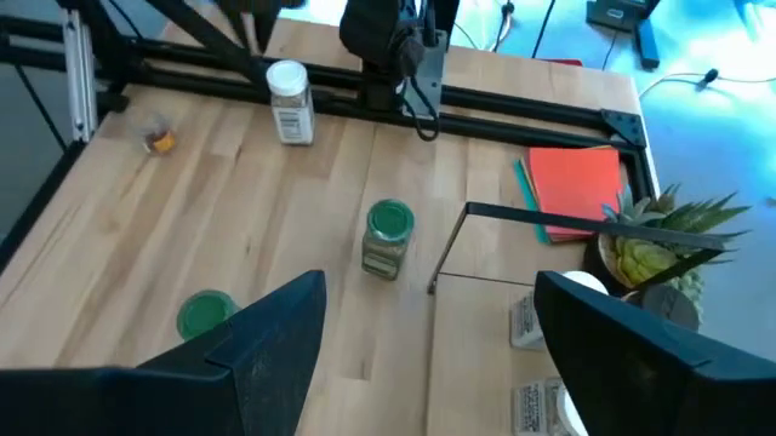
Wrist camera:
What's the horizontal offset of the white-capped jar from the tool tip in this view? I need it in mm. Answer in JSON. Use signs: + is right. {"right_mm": -135}
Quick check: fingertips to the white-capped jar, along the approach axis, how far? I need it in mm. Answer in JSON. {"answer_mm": 378}
